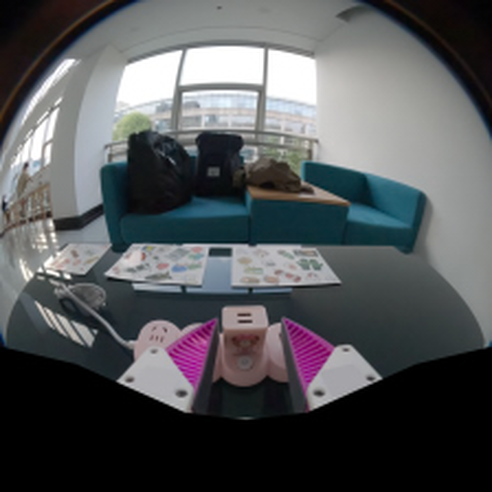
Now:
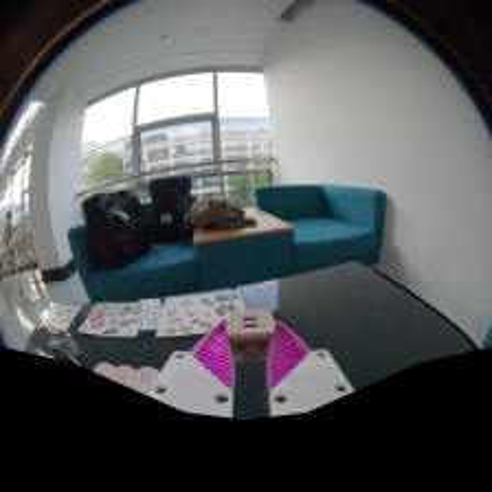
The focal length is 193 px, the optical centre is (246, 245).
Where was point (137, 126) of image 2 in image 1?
[180, 86]
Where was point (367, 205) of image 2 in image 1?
[409, 202]
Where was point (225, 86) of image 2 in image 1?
[275, 64]
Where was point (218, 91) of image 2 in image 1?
[268, 66]
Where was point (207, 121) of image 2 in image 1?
[254, 92]
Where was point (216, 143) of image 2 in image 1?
[260, 114]
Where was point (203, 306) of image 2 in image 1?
[282, 258]
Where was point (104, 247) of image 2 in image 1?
[144, 188]
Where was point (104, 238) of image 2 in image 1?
[146, 178]
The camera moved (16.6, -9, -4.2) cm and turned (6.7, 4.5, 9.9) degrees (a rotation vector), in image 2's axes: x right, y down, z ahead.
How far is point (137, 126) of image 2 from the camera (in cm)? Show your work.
Same point in image 1: (180, 86)
Lens distortion: too large to triangulate
Estimated depth: about 227.8 cm
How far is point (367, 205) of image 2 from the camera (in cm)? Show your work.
Same point in image 1: (409, 202)
Lens distortion: too large to triangulate
Estimated depth: about 106.0 cm
